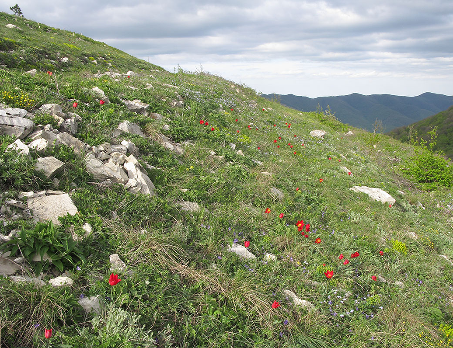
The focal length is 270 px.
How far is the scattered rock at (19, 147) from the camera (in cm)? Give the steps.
Edge pixels: (7, 145), (28, 154)
Actual span ≈ 31.5 cm
Apparent span = sqrt((28 - 7)^2 + (154 - 145)^2) = 23 px
Distance from the camera = focal length * actual span / apparent span = 270 * 31.5 / 23 = 369.8 cm
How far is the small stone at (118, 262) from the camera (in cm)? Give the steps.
Edge pixels: (117, 254), (117, 272)
Actual span ≈ 19.7 cm
Apparent span = 272 - 254 = 18 px
Distance from the camera = focal length * actual span / apparent span = 270 * 19.7 / 18 = 295.5 cm
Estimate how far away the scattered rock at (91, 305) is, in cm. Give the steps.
Edge pixels: (78, 302), (104, 306)
Actual span ≈ 24.4 cm
Apparent span = sqrt((104 - 78)^2 + (306 - 302)^2) = 26 px
Distance from the camera = focal length * actual span / apparent span = 270 * 24.4 / 26 = 253.4 cm
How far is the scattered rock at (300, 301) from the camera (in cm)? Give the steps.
Edge pixels: (283, 290), (313, 308)
Actual span ≈ 41.8 cm
Apparent span = sqrt((313 - 283)^2 + (308 - 290)^2) = 35 px
Distance from the camera = focal length * actual span / apparent span = 270 * 41.8 / 35 = 322.5 cm
